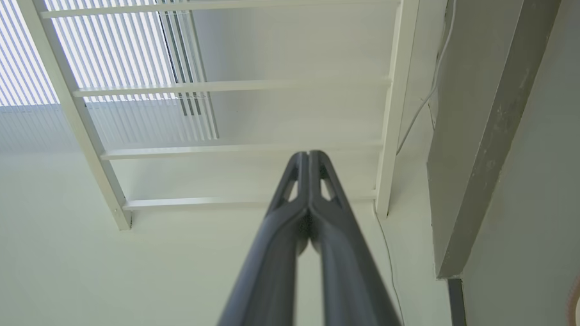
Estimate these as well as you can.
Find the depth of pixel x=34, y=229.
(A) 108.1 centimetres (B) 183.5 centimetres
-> (A) 108.1 centimetres
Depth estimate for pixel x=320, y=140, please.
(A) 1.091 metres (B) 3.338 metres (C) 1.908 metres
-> (A) 1.091 metres
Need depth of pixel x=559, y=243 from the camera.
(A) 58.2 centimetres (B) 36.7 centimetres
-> (A) 58.2 centimetres
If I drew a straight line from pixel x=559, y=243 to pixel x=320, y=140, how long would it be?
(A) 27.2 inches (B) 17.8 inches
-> (A) 27.2 inches
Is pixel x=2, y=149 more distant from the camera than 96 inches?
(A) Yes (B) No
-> (B) No
